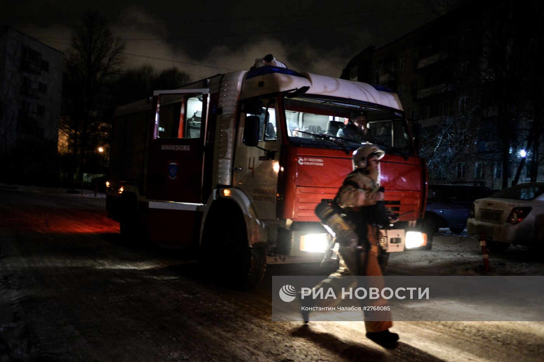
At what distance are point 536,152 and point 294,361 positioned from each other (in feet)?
65.6

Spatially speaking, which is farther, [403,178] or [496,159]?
[496,159]

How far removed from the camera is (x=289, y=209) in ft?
17.4

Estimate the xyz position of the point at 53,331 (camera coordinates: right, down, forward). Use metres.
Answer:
(-1.99, 1.37, 4.35)

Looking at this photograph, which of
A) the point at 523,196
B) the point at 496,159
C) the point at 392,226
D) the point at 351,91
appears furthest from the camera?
the point at 496,159

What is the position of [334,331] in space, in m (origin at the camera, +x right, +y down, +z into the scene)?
(0.60, 1.45, 4.60)

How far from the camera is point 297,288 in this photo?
253 inches

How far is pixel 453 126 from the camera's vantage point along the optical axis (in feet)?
89.3

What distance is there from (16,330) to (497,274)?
7130mm

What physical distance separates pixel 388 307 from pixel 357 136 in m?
2.58

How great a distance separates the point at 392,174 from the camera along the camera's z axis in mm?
5945

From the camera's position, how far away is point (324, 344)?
165 inches

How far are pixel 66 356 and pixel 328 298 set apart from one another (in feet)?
7.98

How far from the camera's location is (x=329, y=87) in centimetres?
624

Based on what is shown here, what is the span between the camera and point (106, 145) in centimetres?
4791

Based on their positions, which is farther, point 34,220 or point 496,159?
point 496,159

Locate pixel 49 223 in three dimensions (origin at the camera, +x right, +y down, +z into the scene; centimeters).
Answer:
(-620, 120, 1333)

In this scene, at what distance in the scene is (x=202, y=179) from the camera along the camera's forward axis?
7090 millimetres

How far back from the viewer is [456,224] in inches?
522

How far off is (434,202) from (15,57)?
2083 inches

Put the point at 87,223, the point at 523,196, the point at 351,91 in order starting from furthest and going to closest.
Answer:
the point at 87,223, the point at 523,196, the point at 351,91

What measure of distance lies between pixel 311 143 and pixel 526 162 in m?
21.0

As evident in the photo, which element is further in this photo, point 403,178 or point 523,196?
point 523,196
